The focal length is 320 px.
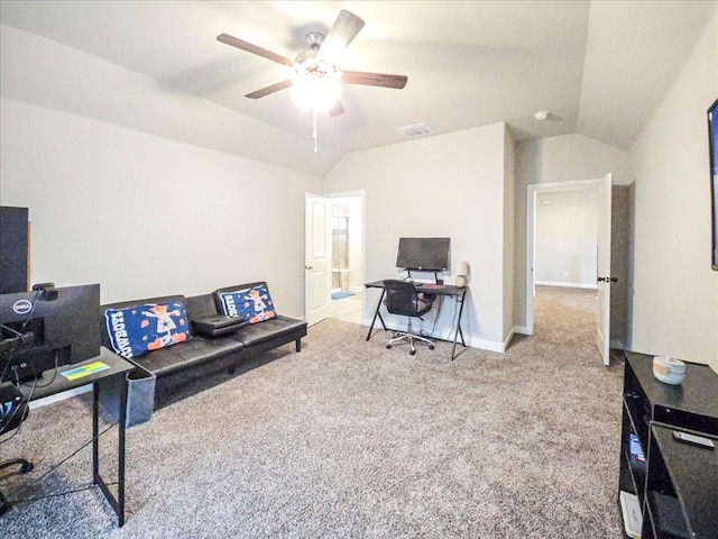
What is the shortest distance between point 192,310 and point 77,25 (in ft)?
8.18

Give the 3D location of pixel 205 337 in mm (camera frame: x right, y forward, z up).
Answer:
(-1547, 3270, -686)

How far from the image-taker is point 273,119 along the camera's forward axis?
12.0 feet

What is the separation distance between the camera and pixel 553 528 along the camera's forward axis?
59.8 inches

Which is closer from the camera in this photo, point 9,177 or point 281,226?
point 9,177

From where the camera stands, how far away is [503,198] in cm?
384

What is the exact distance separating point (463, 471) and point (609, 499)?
2.36ft

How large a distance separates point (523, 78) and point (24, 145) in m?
4.00

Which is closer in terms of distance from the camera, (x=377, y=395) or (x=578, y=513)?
(x=578, y=513)

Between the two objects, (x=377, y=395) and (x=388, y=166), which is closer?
(x=377, y=395)

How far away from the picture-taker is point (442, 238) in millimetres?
4277

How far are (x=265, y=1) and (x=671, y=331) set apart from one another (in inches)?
134

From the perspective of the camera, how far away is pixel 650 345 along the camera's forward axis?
2.89 metres

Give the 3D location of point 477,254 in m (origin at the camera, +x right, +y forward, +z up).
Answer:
(1.48, 4.05, 0.19)

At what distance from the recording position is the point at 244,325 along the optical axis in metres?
3.58

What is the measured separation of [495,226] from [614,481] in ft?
8.88

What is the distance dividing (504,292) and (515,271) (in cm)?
89

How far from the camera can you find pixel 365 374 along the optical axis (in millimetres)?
3279

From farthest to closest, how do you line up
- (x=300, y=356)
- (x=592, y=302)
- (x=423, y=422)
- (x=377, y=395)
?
(x=592, y=302), (x=300, y=356), (x=377, y=395), (x=423, y=422)

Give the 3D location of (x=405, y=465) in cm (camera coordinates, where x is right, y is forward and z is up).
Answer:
(28, 196, -118)

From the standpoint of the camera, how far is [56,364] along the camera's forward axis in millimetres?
1360

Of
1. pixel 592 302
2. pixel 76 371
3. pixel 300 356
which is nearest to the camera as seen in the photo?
pixel 76 371

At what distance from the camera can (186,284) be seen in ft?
12.1
